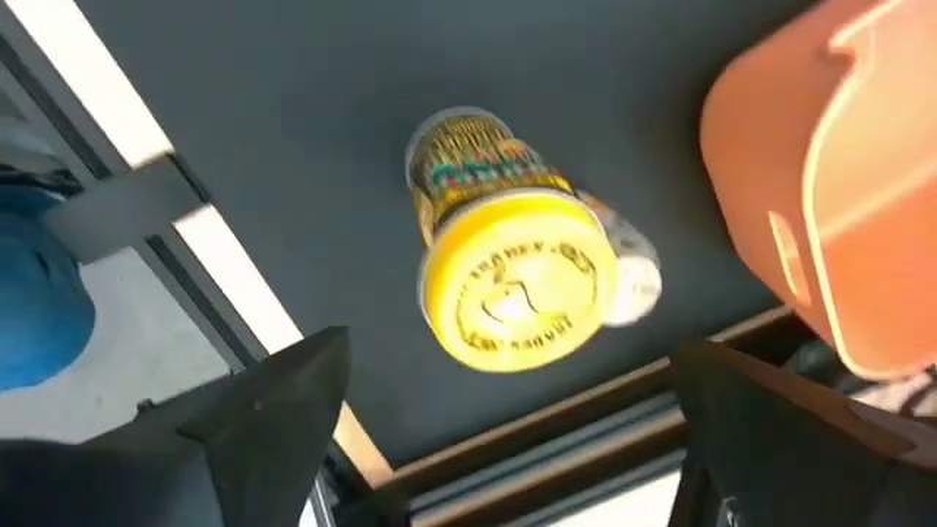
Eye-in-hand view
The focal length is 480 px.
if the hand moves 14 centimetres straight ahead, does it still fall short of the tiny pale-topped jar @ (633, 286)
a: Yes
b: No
b

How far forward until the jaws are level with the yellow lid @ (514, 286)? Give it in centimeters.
1.0 centimetres

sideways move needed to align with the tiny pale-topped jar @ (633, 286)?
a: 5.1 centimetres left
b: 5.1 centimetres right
b

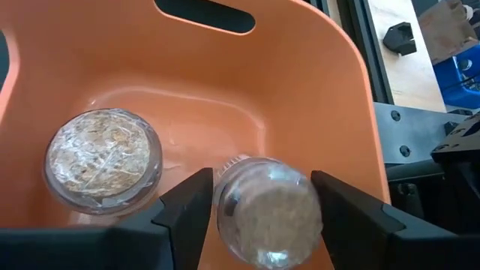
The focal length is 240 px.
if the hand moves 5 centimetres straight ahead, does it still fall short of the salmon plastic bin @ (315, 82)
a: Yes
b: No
b

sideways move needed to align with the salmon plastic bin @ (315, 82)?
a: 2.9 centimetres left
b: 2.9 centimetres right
b

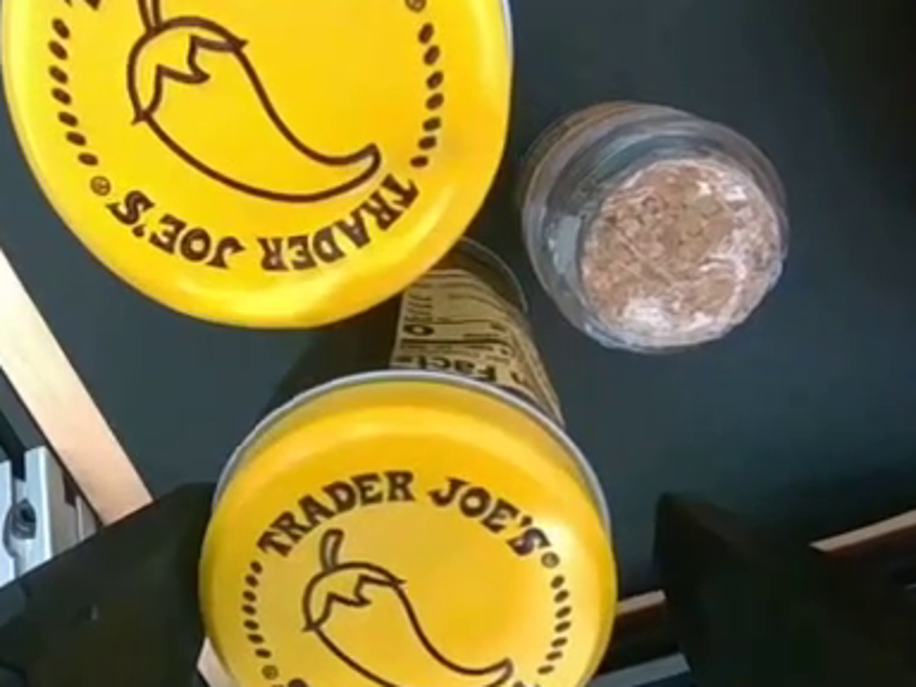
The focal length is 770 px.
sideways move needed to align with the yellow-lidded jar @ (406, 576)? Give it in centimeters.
0.7 centimetres left

